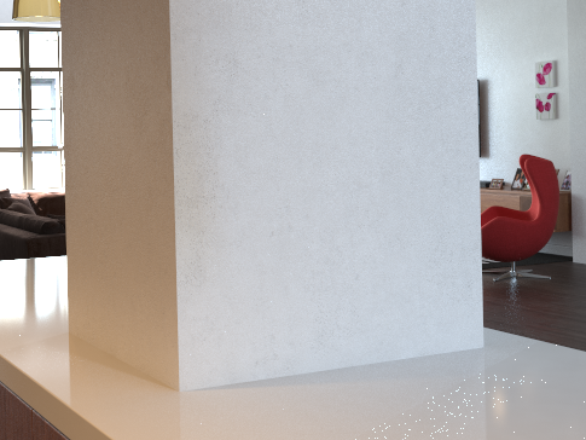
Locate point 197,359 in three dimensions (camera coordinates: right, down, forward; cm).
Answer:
(-15, 22, 172)

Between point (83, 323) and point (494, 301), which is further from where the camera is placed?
point (494, 301)

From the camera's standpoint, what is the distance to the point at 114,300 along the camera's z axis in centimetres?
197

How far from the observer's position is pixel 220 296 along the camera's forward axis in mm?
1731

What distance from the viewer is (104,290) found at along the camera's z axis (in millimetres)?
2012

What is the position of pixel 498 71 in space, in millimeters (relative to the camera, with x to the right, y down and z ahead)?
(2112, -1523, 10968)

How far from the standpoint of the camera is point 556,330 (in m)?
6.63

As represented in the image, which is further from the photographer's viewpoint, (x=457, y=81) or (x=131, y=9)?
(x=457, y=81)

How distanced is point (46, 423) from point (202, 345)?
0.29 meters

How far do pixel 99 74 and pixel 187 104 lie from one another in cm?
36

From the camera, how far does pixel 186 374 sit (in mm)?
1711

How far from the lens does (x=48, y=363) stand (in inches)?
76.3

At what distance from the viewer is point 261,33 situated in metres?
1.74

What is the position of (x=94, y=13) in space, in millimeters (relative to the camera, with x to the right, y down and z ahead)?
(-372, -386, 1982)

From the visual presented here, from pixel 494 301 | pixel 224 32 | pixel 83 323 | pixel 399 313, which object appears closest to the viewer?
pixel 224 32

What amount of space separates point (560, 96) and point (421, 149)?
8.68 metres

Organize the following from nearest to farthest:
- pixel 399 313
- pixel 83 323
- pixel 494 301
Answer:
1. pixel 399 313
2. pixel 83 323
3. pixel 494 301

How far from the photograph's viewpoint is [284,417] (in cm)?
154

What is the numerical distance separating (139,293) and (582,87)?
8.28 m

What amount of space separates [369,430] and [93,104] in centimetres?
88

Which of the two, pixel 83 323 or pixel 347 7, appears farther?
pixel 83 323

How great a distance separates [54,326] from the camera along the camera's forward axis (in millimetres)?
2297

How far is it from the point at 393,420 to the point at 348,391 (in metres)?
0.18
